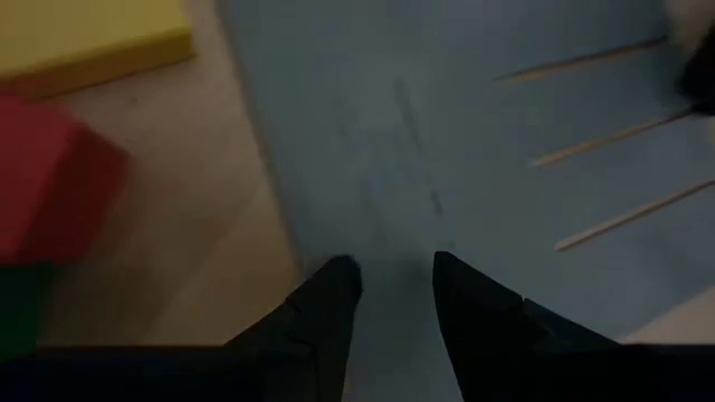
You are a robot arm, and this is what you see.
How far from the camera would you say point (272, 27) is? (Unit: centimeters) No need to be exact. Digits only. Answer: 11
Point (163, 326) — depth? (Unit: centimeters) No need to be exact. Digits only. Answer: 9
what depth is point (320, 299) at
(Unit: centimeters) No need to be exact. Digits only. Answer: 7
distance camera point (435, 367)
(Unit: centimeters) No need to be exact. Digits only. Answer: 12
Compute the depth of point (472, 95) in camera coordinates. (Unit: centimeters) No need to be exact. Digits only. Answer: 13
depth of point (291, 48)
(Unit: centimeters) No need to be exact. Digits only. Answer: 11
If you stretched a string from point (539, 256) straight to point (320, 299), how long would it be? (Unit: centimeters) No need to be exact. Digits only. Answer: 9
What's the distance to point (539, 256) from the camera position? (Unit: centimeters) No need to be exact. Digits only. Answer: 13
